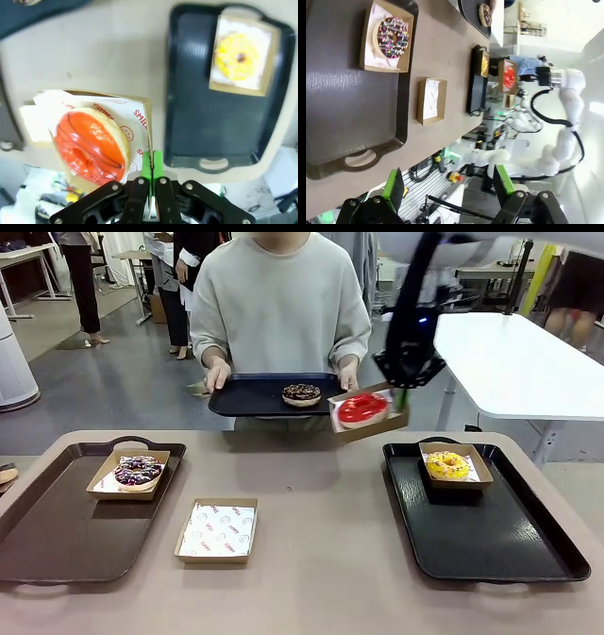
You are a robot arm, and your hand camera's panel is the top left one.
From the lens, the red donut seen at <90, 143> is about 6 in away.
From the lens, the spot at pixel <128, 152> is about 6 in away.
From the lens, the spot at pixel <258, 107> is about 14 in away.
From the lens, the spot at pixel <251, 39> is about 10 in away.
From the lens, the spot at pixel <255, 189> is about 74 in away.
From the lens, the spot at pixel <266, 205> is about 86 in away.
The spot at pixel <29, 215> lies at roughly 21 in from the camera.
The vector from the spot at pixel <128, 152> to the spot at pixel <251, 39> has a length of 11 in.
